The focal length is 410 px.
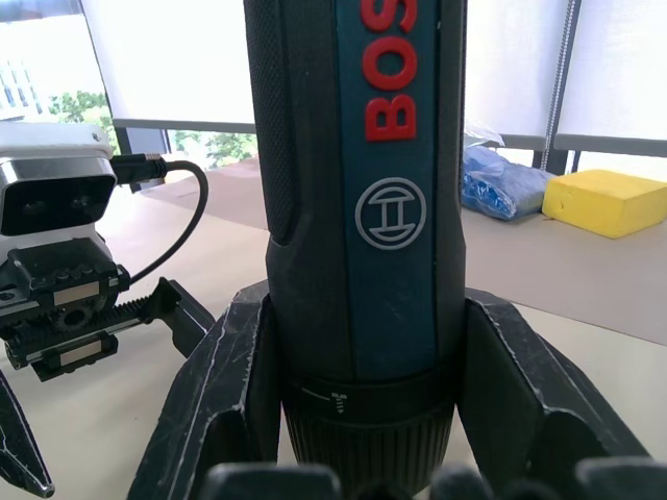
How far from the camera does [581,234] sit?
1.520 ft

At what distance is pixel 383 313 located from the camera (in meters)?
0.069

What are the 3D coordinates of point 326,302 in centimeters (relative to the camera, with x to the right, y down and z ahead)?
(-0.1, 0.9, 6.8)

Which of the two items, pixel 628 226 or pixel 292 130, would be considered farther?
pixel 628 226

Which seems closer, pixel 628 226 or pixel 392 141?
pixel 392 141

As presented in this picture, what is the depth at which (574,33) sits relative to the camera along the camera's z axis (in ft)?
2.399

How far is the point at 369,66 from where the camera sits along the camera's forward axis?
0.194 ft

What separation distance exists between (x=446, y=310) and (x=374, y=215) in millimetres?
23

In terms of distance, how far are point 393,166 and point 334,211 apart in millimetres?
12

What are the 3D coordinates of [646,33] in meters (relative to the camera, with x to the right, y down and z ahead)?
(0.521, -0.356, 0.676)

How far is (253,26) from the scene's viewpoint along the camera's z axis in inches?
2.47

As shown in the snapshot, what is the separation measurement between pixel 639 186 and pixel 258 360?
54.5cm

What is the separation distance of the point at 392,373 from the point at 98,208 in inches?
6.71

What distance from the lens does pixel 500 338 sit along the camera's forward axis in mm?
68

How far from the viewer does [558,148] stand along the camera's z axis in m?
0.786

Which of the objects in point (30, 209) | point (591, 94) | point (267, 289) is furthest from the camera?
point (591, 94)

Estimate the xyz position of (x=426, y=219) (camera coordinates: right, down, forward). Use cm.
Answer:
(1.5, -0.5, 6.6)

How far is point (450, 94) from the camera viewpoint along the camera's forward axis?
6.4 centimetres

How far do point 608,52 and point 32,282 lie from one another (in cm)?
89.1

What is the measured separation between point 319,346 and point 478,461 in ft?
0.125

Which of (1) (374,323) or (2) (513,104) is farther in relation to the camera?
(2) (513,104)

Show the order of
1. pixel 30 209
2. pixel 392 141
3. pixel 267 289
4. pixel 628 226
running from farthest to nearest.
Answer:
1. pixel 628 226
2. pixel 30 209
3. pixel 267 289
4. pixel 392 141

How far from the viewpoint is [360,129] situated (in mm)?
62
